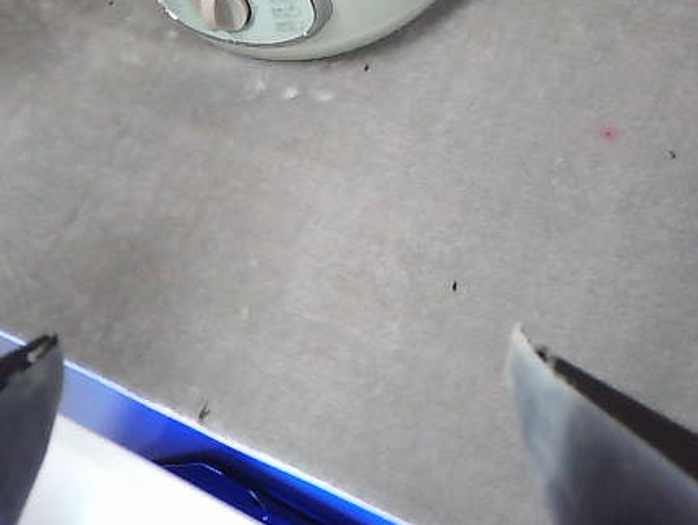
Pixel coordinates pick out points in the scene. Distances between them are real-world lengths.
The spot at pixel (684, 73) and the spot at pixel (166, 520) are sixteen inches apart.
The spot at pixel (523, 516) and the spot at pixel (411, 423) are three inches apart.
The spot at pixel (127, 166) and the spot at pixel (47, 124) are three inches apart.
